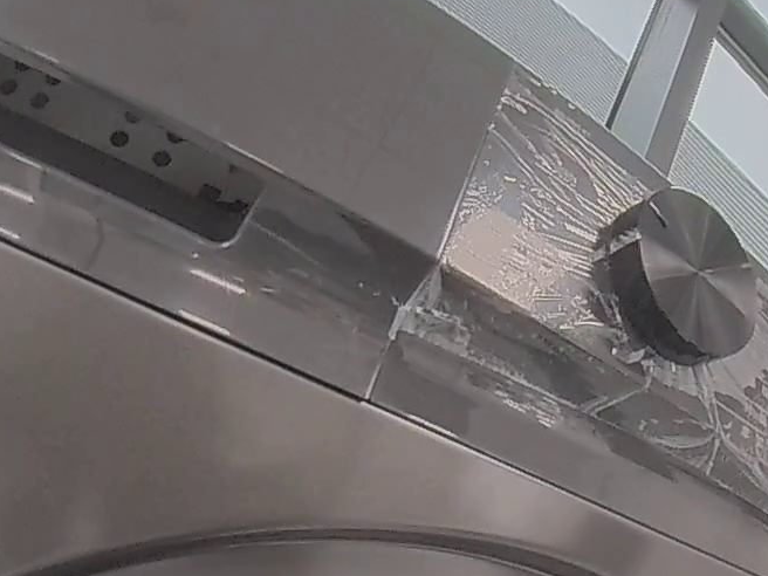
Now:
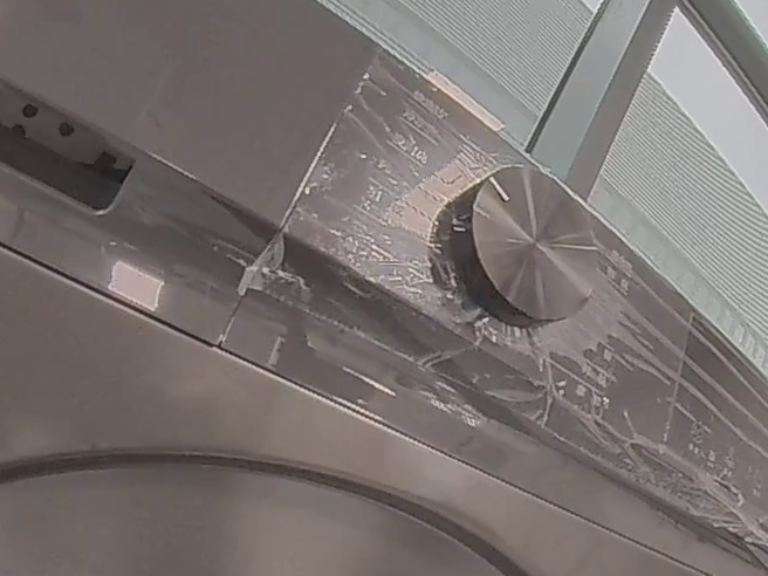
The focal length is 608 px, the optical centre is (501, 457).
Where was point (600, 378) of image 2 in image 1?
[761, 417]
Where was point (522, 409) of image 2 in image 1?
[688, 456]
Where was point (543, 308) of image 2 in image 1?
[718, 342]
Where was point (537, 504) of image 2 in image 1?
[701, 558]
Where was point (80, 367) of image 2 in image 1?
[202, 429]
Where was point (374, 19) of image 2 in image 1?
hidden
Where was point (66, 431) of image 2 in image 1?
[187, 507]
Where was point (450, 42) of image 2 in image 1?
hidden
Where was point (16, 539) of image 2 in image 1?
out of view
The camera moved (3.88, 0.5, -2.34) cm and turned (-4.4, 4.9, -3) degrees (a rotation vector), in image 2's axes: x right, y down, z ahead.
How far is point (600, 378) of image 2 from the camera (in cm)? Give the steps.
Same point in image 1: (761, 417)
Lens distortion: too large to triangulate
Estimated depth ≈ 25.0 cm
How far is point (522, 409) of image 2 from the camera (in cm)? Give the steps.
Same point in image 1: (688, 456)
Lens distortion: small
Without the rotation = (688, 456) rotated by (4.4, -4.9, 3) degrees = (634, 418)
Shift in x = 634 - 522 = 112 px
Pixels from centre = 634 - 501 = 133 px
Depth = (focal length * move right - pixels from centre * move ahead) / shift = (608 * 3.88 - 133 * (-2.34)) / 112 = (2359.04 - (-311.22)) / 112 = 2670.26 / 112 = 23.8 cm
